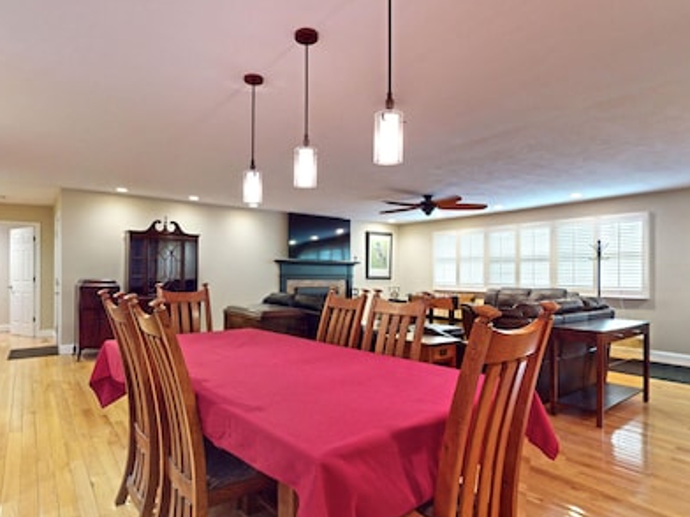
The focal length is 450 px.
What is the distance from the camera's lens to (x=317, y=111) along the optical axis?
10.4 ft

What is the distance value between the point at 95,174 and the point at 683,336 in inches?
298

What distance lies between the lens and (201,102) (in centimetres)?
298

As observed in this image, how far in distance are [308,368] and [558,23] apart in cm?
189

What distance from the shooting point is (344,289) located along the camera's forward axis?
29.1 ft

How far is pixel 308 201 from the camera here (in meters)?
7.11

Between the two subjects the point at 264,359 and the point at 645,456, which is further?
the point at 645,456

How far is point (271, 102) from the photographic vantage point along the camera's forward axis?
2.99 metres

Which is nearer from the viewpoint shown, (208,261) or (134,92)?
(134,92)

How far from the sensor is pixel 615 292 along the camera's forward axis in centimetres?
682

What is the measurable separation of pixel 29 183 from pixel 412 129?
4972mm

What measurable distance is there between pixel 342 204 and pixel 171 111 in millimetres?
4465

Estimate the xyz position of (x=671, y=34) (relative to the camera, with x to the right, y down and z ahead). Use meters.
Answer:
(1.51, -1.04, 2.26)

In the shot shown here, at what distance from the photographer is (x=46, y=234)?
7446mm

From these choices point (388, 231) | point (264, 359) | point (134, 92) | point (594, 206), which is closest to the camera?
point (264, 359)

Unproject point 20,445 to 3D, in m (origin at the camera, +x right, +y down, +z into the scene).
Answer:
(-2.17, 1.25, 2.85)

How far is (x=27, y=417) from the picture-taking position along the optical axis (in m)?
3.37

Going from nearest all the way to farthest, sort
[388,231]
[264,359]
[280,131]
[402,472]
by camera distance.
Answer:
[402,472] < [264,359] < [280,131] < [388,231]

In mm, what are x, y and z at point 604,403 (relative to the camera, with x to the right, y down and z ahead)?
(2112, 1197, 3853)

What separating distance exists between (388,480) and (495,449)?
32cm

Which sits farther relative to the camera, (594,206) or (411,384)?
(594,206)

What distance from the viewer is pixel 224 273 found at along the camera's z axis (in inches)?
296

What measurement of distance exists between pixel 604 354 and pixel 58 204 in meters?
6.70
